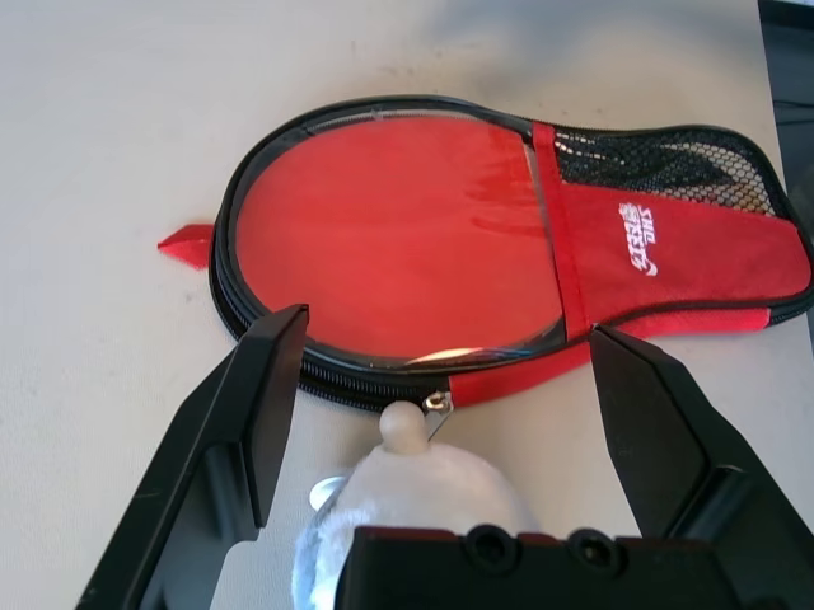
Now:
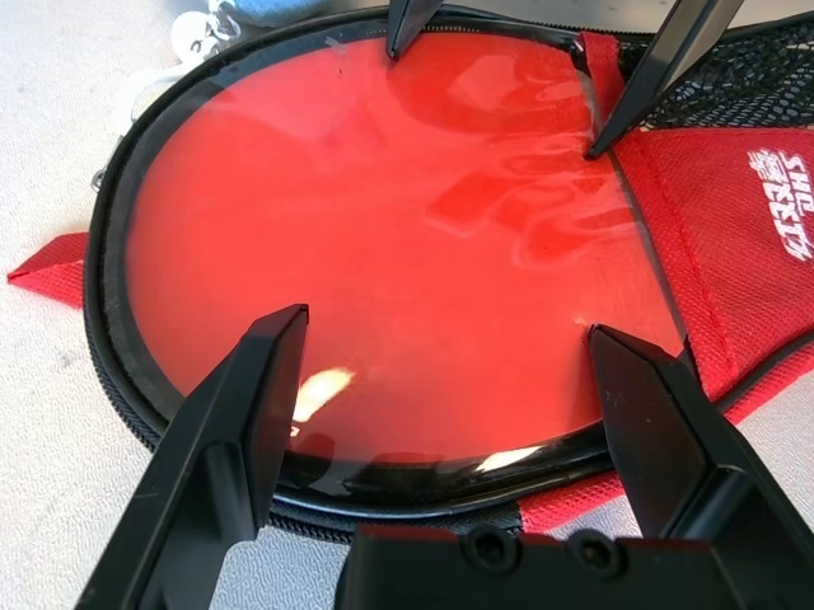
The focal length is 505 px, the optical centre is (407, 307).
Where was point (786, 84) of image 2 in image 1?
[657, 166]
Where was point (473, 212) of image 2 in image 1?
[445, 227]
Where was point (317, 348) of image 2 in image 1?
[343, 293]
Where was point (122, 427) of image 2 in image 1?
[221, 335]
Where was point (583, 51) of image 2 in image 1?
[530, 134]
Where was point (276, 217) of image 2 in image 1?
[325, 221]
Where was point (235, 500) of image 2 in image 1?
on the gripper
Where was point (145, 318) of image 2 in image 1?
[245, 269]
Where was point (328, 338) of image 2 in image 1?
[350, 288]
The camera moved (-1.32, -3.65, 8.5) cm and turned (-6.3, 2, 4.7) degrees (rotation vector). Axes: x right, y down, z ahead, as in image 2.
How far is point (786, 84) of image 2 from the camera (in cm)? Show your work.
Same point in image 1: (657, 166)
Lens distortion: small
Corrected for the turn = (657, 166) rotated by (6.3, -2, -4.7) degrees = (630, 87)
Parallax in x = 630 - 786 = -156 px
Pixels from centre = 630 - 407 = 223 px
Depth = (focal length · move right - pixels from centre · move ahead) / parallax = (505 · (-1.32) - 223 · 8.5) / (-156) = (-666.6 - 1895.5) / (-156) = -2562.1 / (-156) = 16.4 cm
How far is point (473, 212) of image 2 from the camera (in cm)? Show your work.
Same point in image 1: (445, 227)
Lens distortion: small
Corrected for the turn = (445, 227) rotated by (6.3, -2, -4.7) degrees = (419, 167)
Parallax in x = 419 - 473 = -54 px
Pixels from centre = 419 - 407 = 12 px
Depth = (focal length · move right - pixels from centre · move ahead) / parallax = (505 · (-1.32) - 12 · 8.5) / (-54) = (-666.6 - 102) / (-54) = -768.6 / (-54) = 14.2 cm
